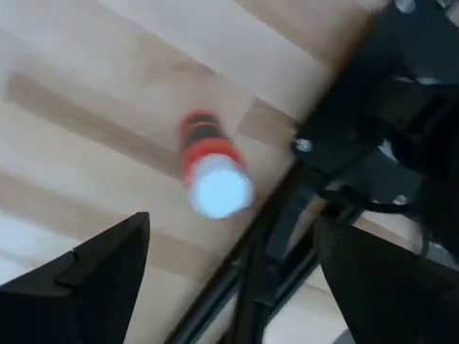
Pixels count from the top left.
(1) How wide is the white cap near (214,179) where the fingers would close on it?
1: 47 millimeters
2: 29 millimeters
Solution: 2
